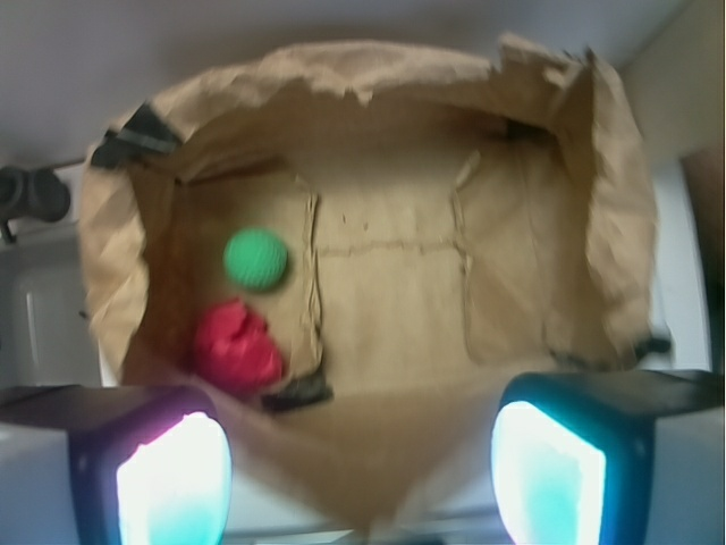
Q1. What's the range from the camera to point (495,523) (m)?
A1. 0.248 m.

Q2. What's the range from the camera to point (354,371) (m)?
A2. 0.260 m.

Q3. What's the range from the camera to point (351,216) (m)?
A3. 0.266 m.

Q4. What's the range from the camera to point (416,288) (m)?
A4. 0.261 m.

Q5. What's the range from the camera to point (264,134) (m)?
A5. 0.249 m.

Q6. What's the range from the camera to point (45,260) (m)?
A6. 0.301 m.

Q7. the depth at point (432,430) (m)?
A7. 0.202 m.

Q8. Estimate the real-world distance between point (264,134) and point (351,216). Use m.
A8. 0.080 m.

